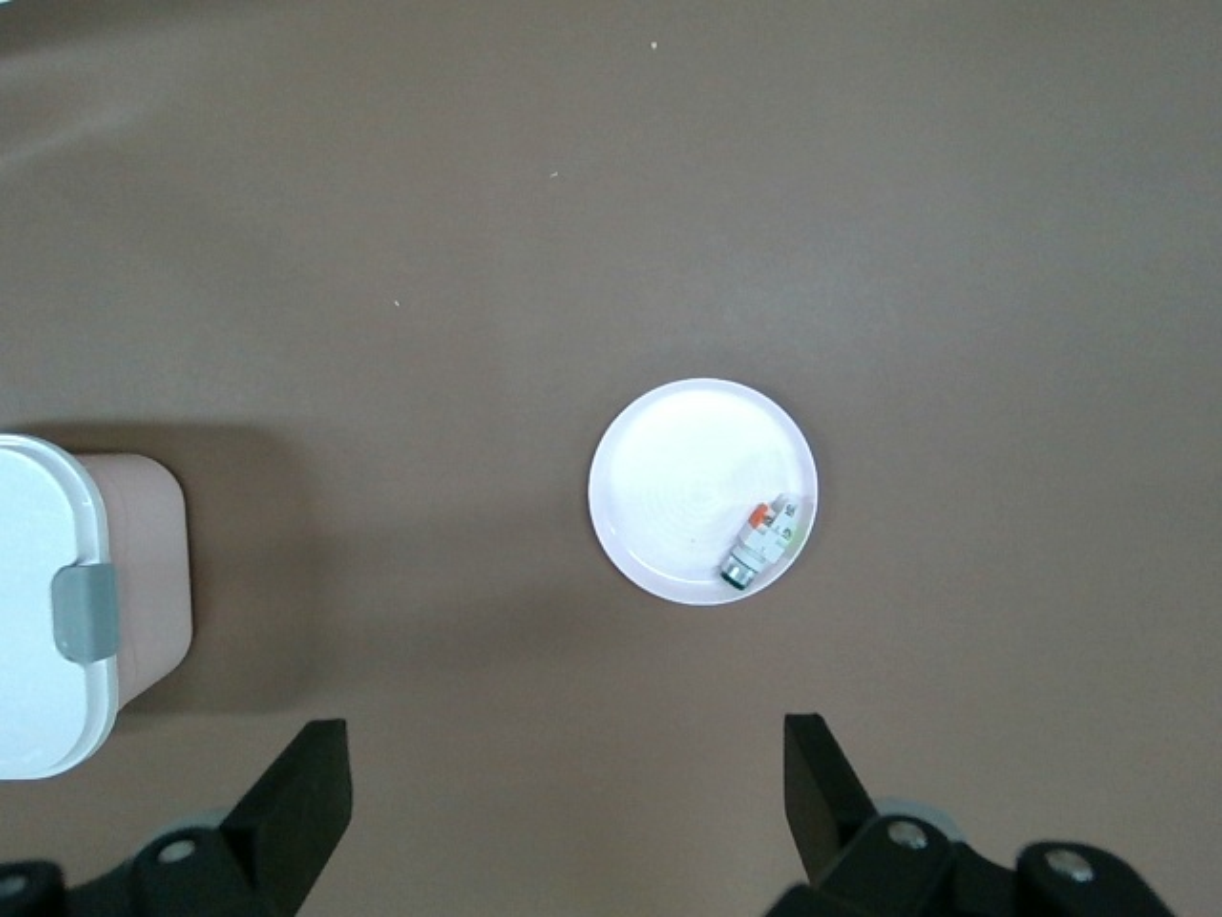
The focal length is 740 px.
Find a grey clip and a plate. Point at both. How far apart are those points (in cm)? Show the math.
Grey clip: at (83, 591), depth ≈ 48.8 cm
Plate: at (701, 449), depth ≈ 60.9 cm
Difference across the image ≈ 43.7 cm
Depth difference = 60.9 − 48.8 = 12.1 cm
Distance = √(difference across the image² + depth difference²) = √(43.7² + 12.1²) = 45.3 cm
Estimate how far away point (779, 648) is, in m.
0.621
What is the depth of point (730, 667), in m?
0.625
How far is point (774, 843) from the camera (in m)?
0.635
